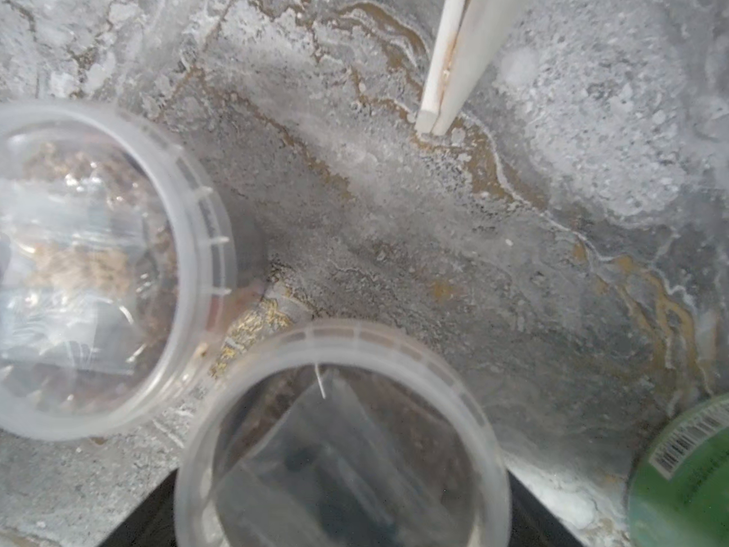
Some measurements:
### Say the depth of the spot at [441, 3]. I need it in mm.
~133mm

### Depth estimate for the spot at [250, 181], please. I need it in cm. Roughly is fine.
~14cm

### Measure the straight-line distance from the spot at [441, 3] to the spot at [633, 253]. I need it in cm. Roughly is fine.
~10cm

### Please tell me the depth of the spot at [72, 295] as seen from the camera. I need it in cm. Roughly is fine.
~8cm

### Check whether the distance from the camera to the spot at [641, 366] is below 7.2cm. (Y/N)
N

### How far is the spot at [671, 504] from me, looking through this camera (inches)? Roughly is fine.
~5in

